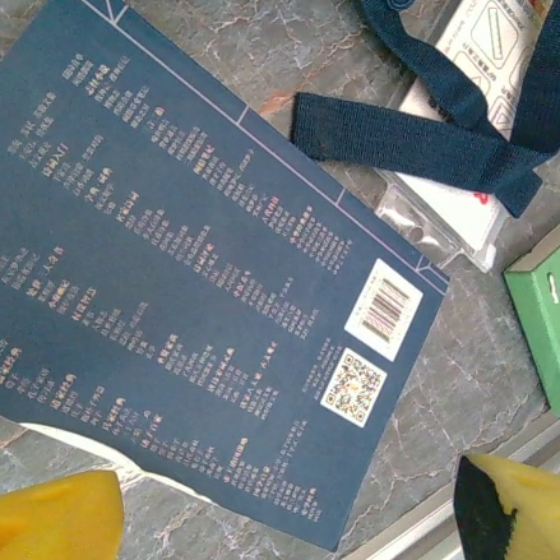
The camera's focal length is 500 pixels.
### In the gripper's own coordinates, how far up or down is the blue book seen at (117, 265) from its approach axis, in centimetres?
Up by 1.2 cm.

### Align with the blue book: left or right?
Left.

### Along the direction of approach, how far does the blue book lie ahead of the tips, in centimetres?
Approx. 7.5 cm.

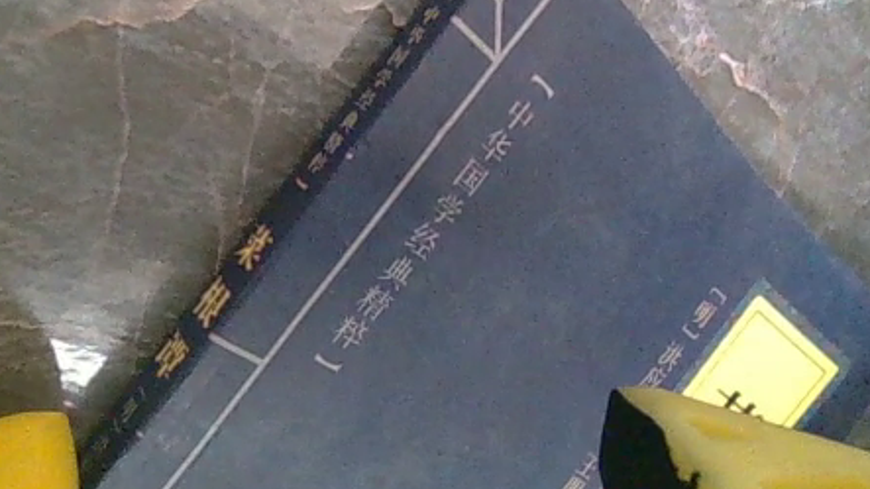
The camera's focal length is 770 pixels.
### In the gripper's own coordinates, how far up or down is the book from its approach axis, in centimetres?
Up by 1.2 cm.

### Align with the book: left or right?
Right.

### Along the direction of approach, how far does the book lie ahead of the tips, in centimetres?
Approx. 2.6 cm.

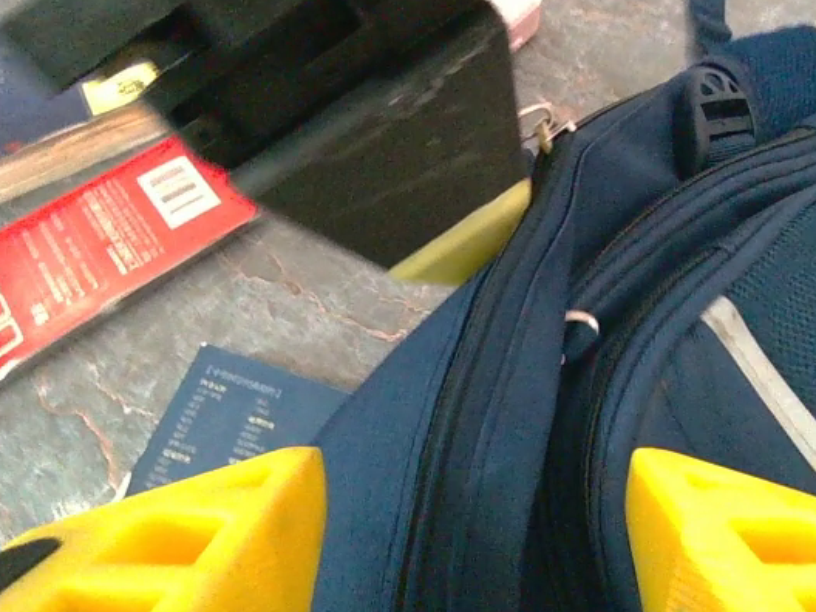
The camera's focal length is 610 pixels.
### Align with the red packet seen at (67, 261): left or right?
Left.

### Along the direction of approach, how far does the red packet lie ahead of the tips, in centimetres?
Approx. 18.6 cm.

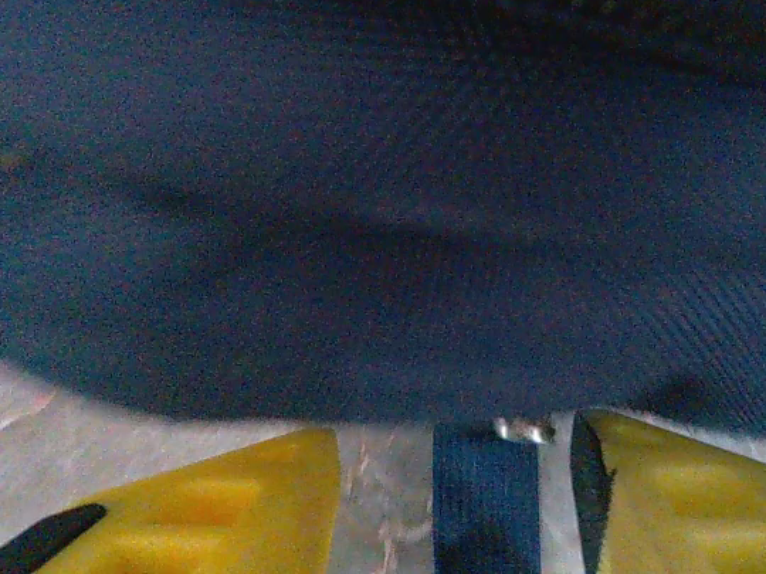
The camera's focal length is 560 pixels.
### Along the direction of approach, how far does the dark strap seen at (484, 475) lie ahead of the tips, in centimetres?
Approx. 1.9 cm.

